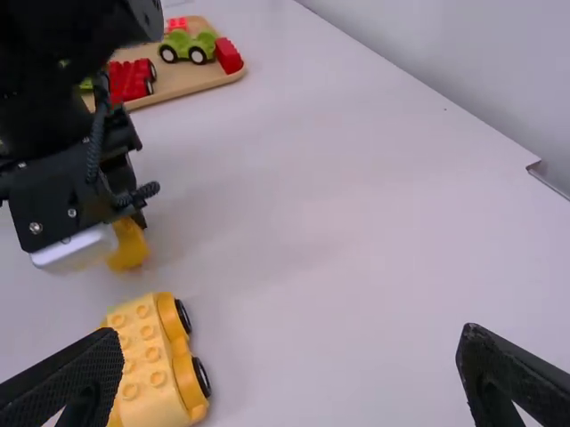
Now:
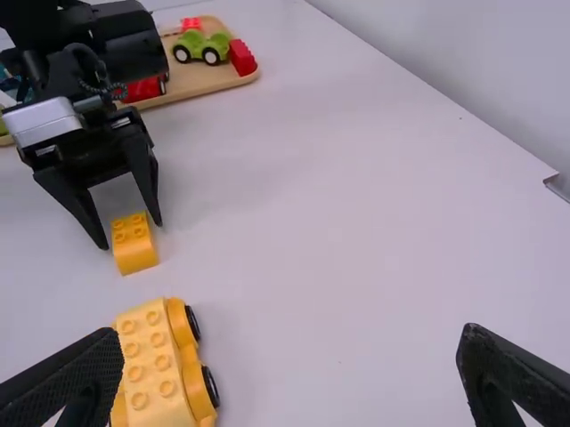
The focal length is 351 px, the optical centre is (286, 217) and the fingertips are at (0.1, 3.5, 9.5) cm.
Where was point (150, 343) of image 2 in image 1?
[141, 336]
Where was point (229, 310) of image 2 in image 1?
[219, 303]
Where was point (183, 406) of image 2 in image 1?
[174, 396]
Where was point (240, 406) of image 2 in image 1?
[230, 395]
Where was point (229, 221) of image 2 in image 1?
[218, 219]
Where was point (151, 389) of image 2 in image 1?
[142, 379]
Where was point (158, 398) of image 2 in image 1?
[149, 388]
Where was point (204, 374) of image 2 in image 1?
[195, 365]
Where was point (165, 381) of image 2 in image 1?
[156, 372]
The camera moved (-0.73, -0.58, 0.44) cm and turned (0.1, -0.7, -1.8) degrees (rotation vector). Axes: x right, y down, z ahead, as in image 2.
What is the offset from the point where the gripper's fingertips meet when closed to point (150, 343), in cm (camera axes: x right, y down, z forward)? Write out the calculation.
Match in image 1: (141, 336)
Lens distortion: small, but the parallax is too slight for a reliable depth
Depth ≈ 21.5 cm
Right of the camera = (x - centre x) * depth / focal length = (150 - 286) * 21.5 / 351 = -8.3 cm
Down from the camera = (y - centre y) * depth / focal length = (343 - 217) * 21.5 / 351 = 7.7 cm
Offset = (right, down, depth) - fingertips = (-8.3, 7.7, 21.5) - (0.1, 3.5, 9.5) = (-8.4, 4.2, 12.0) cm
Between the fingers? no
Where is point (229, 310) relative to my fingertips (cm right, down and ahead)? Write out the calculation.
Match in image 1: (219, 303)
Lens distortion: small
With the camera's turn undone = (219, 303) rotated by (-0.1, 0.7, 1.8) degrees = (221, 301)
Parallax in y = 301 - 310 = -9 px, too small to triangulate
Depth ≈ 27.4 cm
Right of the camera = (x - centre x) * depth / focal length = (229 - 286) * 27.4 / 351 = -4.4 cm
Down from the camera = (y - centre y) * depth / focal length = (310 - 217) * 27.4 / 351 = 7.3 cm
Offset = (right, down, depth) - fingertips = (-4.4, 7.3, 27.4) - (0.1, 3.5, 9.5) = (-4.5, 3.8, 17.9) cm
Between the fingers? no
